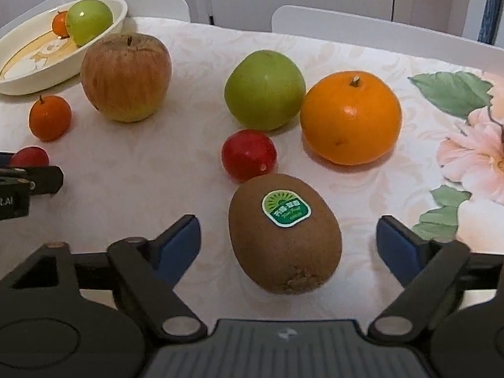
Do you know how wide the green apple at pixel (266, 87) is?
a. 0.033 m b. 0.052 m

b

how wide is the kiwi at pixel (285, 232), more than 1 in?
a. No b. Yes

b

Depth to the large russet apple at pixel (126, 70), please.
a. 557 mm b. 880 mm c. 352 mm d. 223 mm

d

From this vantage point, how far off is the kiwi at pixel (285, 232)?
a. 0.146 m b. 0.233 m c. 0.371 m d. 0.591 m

a

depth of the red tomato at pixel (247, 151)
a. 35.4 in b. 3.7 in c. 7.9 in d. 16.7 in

c

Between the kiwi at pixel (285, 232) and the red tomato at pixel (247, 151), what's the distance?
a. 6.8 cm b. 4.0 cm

a

